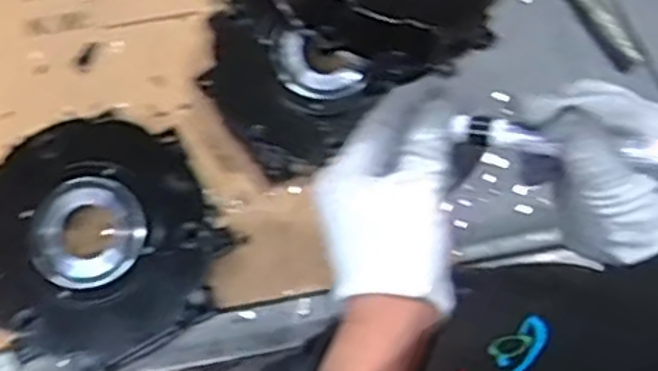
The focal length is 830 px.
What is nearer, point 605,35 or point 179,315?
point 179,315

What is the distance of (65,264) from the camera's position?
573 millimetres

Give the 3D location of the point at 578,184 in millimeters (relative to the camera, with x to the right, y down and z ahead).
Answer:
(118, -1, 403)

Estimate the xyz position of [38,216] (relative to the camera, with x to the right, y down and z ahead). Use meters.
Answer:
(-0.203, 0.022, 0.576)

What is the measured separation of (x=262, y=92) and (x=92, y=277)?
0.18 metres

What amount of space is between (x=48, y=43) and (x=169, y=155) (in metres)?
0.16

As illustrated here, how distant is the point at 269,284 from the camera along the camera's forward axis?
630mm

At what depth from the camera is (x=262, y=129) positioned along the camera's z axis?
0.60 metres

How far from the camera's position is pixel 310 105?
61.1 cm

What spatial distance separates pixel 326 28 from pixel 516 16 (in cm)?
19.6

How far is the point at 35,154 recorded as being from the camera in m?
0.59

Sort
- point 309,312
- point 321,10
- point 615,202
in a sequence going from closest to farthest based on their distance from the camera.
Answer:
point 615,202
point 321,10
point 309,312

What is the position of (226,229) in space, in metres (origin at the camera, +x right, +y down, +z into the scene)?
(-0.078, 0.033, 0.634)

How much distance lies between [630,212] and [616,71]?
0.31 metres

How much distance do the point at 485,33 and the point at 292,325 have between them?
0.26 m

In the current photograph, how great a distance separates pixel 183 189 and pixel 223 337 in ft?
0.39

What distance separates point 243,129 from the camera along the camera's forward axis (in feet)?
2.01

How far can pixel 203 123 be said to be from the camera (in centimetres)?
64.9

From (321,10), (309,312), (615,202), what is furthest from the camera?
(309,312)

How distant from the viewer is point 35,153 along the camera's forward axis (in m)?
0.59

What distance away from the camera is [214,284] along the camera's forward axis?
0.62 metres

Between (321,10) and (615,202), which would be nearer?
(615,202)

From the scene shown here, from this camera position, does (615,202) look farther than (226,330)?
No
